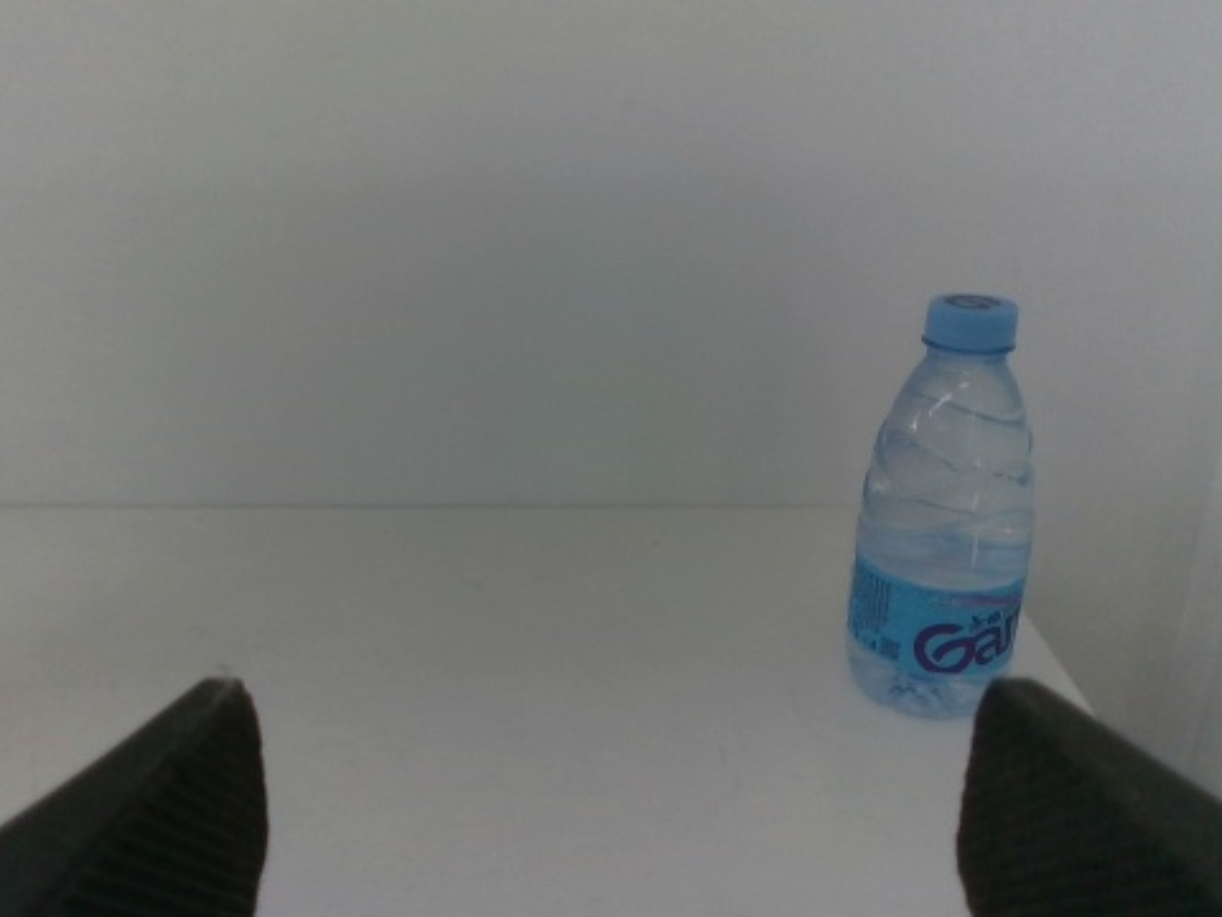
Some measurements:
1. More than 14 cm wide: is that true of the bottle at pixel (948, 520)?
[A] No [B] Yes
[A]
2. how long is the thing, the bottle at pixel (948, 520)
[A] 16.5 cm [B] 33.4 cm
[A]
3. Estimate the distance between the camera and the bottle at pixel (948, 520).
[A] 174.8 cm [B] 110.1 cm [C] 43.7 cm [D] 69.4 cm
[C]
